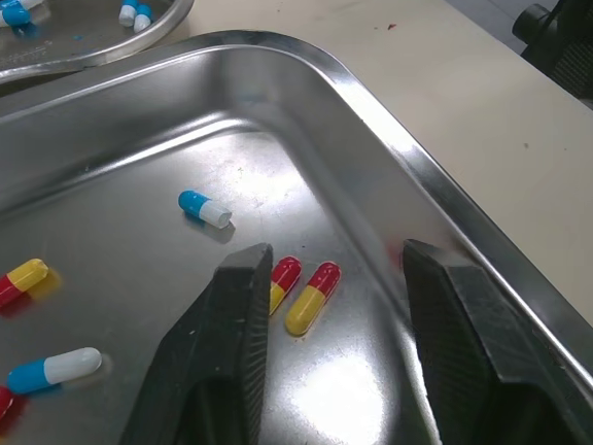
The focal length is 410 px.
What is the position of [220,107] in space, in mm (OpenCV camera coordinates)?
(-30, -45, 159)

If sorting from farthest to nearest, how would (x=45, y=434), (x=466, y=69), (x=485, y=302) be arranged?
(x=466, y=69) → (x=45, y=434) → (x=485, y=302)

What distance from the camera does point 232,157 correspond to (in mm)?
149

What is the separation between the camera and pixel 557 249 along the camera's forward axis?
11.8 cm

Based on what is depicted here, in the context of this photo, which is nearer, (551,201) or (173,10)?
(551,201)

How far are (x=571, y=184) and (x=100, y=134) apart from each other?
0.166 metres

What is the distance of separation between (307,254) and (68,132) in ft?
0.322

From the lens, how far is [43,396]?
106 mm

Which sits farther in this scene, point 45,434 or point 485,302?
point 45,434

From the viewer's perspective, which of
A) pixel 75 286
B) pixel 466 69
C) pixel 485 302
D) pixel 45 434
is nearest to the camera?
pixel 485 302

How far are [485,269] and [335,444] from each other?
0.055 m

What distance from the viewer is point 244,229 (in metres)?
0.131

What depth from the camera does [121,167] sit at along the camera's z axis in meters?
0.149

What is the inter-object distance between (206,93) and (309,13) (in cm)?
7.8

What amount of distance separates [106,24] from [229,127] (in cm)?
10.0

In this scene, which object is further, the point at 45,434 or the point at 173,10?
the point at 173,10

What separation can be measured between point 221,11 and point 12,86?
10.2 cm

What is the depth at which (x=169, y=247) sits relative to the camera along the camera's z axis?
0.421 ft

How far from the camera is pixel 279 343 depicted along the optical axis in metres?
0.110

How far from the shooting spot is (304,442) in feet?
0.314

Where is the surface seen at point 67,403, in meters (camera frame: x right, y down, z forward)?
(-0.059, 0.046, 0.104)

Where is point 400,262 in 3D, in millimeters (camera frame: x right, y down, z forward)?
(30, 11, 115)

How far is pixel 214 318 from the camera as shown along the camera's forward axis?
6.8 centimetres
